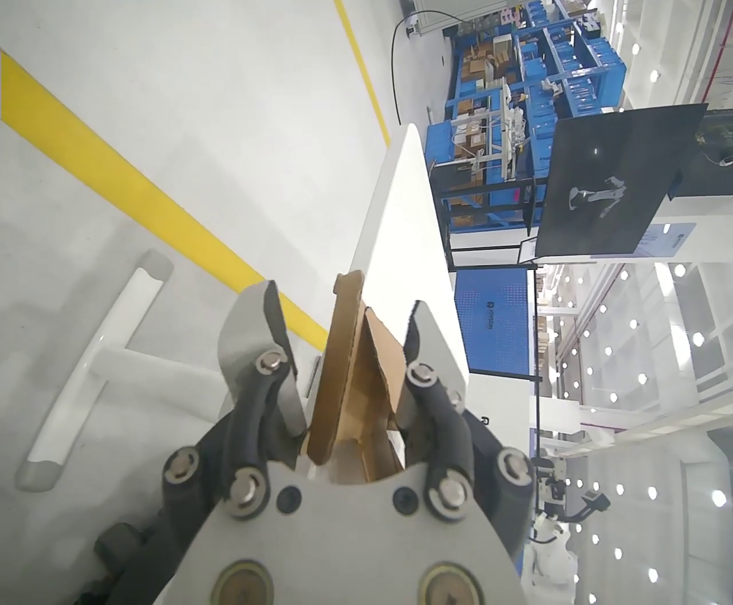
Comparing point <134, 538> with point <523, 440>, the object at greater depth is point <523, 440>.
Point <86, 302> sits 50.0 cm from the camera.
The Euclidean distance from point <595, 531> to point <300, 179> measures 760.3 cm.
The estimated distance from point <319, 303> to point <523, 440> is 288.4 cm.
From the viewpoint of this photo, point <595, 531> is 460.3 cm away.
From the lens, point <319, 303> is about 121.9 cm away.
The distance between the lens and point <427, 389> is 8.4 cm.
